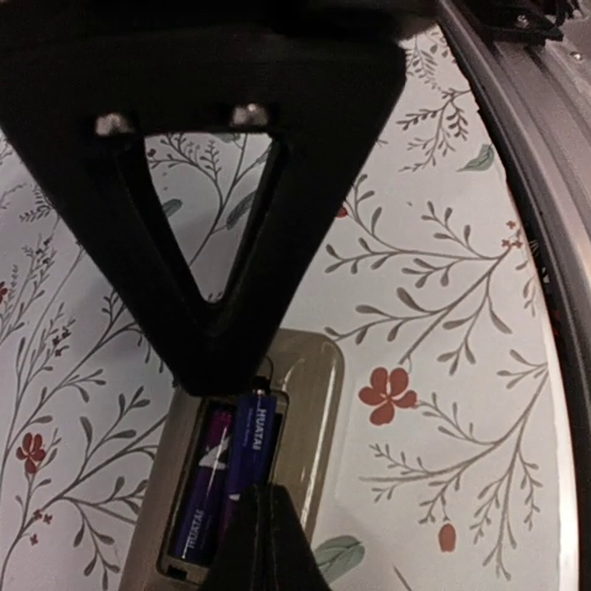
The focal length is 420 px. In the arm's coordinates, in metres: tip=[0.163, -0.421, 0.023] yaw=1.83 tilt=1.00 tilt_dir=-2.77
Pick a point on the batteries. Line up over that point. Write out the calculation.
Batteries: pixel (253, 445)
Spot straight below the gripper: (279, 505)
Error right in the picture ≈ -0.003 m
Error up in the picture ≈ 0.014 m
Picture right, in the arm's axes = (cos(yaw), sin(yaw)) = (cos(1.83), sin(1.83)) = (-0.256, 0.967)
Picture up, in the arm's axes = (-sin(yaw), cos(yaw)) = (-0.967, -0.256)
Move = error right · picture right + error up · picture up = -0.003 · (-0.256, 0.967) + 0.014 · (-0.967, -0.256) = (-0.013, -0.006) m
Goal = tip + move = (0.163, -0.421) + (-0.013, -0.006) = (0.150, -0.427) m
Distance to move = √((-0.013)² + (-0.006)²) = 0.014 m
Lined up before moving (within 0.02 m)? 0.014 < 0.02, so yes
